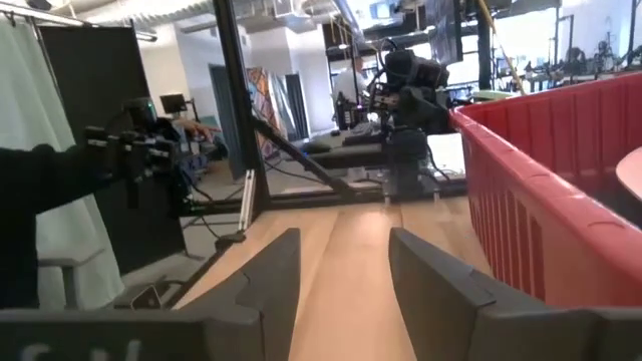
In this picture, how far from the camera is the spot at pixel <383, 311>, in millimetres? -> Approximately 389 mm.
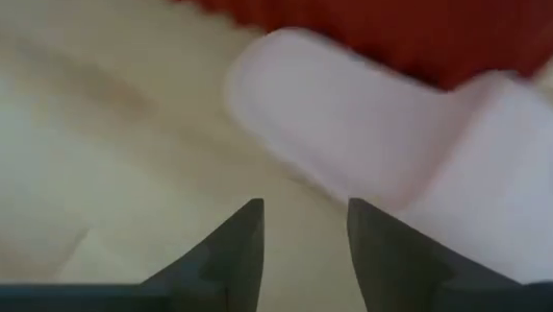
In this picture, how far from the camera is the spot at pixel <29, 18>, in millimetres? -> Approximately 288 mm.
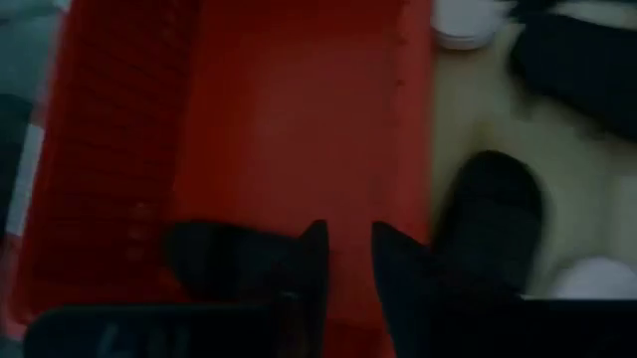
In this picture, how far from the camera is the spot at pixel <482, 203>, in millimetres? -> Approximately 314 mm.
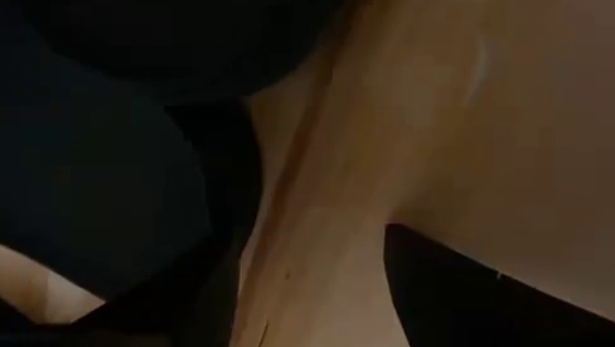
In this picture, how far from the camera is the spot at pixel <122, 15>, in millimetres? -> Approximately 112 mm.
